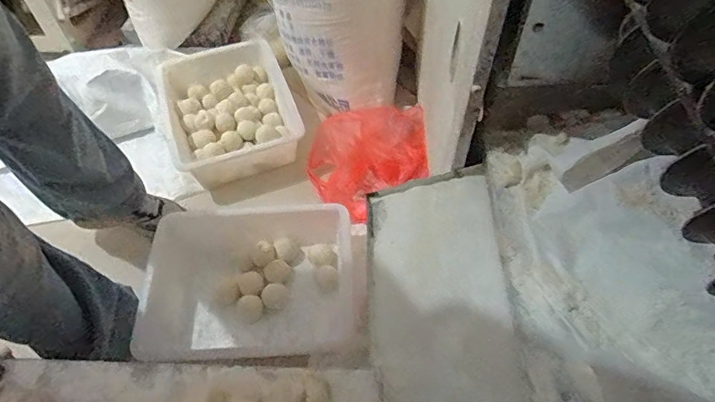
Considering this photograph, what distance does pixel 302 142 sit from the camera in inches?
47.10

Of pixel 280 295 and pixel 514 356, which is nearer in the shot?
pixel 514 356

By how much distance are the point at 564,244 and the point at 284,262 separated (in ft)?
2.011

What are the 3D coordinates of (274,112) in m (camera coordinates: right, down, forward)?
(-0.227, -0.241, 1.235)

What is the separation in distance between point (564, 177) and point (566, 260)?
4.59 inches

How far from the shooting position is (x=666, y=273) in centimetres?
51.5

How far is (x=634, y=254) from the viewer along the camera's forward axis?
1.776ft

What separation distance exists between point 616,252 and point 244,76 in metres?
1.074

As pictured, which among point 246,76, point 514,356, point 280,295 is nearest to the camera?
point 514,356

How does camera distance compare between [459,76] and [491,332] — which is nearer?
[491,332]

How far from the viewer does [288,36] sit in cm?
116.8

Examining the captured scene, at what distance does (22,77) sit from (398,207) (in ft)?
1.921

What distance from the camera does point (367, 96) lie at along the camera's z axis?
1.204m

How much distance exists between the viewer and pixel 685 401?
17.66 inches

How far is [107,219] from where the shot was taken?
998mm

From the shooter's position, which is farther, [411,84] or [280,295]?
[411,84]

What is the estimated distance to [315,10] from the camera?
1.038 metres

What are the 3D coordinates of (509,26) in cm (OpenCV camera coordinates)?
(19.4, -22.4, 58.9)

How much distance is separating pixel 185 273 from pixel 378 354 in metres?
0.534

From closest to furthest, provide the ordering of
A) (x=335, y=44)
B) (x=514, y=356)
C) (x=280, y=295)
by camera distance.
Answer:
(x=514, y=356) < (x=280, y=295) < (x=335, y=44)

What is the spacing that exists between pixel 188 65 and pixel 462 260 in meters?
1.023

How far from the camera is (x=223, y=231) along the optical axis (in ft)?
3.446

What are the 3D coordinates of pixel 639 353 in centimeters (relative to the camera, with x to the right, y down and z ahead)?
(30.2, 16.3, 49.2)
